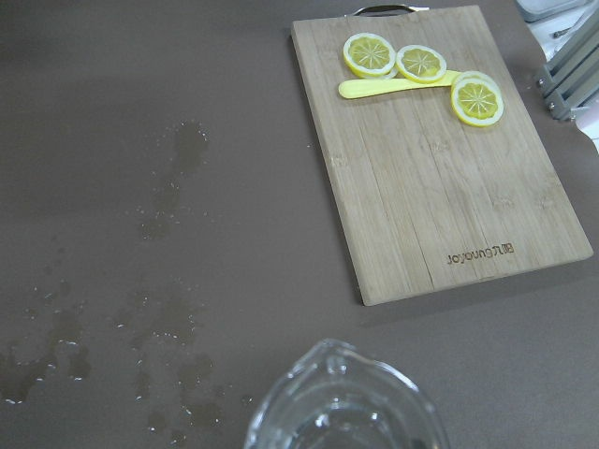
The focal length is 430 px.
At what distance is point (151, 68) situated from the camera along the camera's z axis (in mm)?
468

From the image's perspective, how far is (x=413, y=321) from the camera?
1.310 ft

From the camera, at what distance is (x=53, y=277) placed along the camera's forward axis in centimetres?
37.7

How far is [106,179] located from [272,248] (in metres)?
0.174

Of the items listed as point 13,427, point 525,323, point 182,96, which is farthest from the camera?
point 182,96

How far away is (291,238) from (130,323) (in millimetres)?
161

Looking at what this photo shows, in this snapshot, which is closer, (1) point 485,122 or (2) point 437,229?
(2) point 437,229

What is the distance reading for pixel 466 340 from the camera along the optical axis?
1.309 feet

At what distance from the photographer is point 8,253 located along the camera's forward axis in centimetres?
38.0

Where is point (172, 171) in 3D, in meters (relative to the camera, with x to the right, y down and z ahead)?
(-0.126, -0.051, 0.427)

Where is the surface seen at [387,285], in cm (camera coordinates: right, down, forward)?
(7.9, 5.7, 39.1)

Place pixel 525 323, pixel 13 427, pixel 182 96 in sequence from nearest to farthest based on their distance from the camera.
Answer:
pixel 13 427
pixel 525 323
pixel 182 96

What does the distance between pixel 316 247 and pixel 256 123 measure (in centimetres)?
14.9

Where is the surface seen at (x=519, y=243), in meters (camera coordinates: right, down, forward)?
(0.214, 0.020, 0.422)

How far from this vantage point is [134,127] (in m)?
0.440

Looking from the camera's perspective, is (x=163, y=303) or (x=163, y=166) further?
(x=163, y=166)

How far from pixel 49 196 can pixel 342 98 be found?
30.4cm

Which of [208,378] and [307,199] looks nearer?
[208,378]

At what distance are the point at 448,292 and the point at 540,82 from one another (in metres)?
0.283

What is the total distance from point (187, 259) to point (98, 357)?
10.8 centimetres

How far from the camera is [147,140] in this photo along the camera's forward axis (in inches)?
17.17

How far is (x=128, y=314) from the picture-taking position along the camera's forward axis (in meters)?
0.373

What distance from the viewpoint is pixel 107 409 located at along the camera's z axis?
345 millimetres
